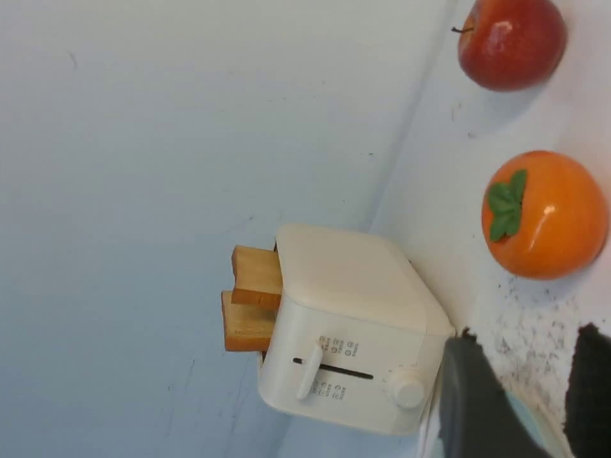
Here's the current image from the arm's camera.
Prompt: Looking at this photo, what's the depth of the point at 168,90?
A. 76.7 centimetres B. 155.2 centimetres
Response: A. 76.7 centimetres

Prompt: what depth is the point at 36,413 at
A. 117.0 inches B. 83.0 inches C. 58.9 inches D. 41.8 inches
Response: D. 41.8 inches

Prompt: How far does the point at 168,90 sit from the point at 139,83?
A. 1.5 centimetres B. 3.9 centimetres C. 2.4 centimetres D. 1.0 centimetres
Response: B. 3.9 centimetres

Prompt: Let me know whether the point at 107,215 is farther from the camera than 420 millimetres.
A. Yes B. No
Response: A. Yes

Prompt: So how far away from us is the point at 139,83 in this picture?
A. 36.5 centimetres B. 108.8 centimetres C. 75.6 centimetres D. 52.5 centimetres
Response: C. 75.6 centimetres

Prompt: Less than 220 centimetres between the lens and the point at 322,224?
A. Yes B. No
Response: A. Yes

